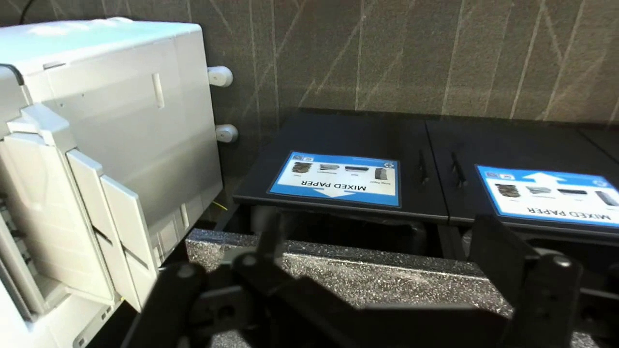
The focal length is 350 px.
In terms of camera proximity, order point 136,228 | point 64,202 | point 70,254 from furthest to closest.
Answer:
point 70,254, point 64,202, point 136,228

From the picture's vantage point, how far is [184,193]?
1.230 m

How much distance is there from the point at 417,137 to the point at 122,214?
32.28 inches

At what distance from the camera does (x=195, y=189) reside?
1305 mm

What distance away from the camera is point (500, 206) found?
0.736 metres

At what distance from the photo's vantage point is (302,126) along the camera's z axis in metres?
1.153

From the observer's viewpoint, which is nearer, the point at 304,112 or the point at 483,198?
the point at 483,198

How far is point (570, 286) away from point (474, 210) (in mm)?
680

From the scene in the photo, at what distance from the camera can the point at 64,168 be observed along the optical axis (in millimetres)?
598

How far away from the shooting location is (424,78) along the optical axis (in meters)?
1.239

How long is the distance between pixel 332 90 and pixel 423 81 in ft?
1.062

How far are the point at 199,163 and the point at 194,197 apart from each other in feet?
0.424

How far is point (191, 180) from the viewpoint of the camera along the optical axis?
1276mm

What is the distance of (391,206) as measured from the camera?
738 millimetres

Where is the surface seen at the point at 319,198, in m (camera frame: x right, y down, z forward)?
(0.019, 0.049, 0.766)

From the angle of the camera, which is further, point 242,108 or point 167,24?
point 242,108

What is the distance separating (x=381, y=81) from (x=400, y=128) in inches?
9.21

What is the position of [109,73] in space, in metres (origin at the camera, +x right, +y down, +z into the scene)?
(-0.482, -0.245, 0.846)

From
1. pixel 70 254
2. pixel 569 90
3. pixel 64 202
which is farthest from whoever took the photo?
pixel 569 90

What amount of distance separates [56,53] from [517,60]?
1275 mm

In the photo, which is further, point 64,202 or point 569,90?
point 569,90

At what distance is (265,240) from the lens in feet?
0.429

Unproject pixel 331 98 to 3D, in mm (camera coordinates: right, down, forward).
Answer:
(78, -290, 1337)
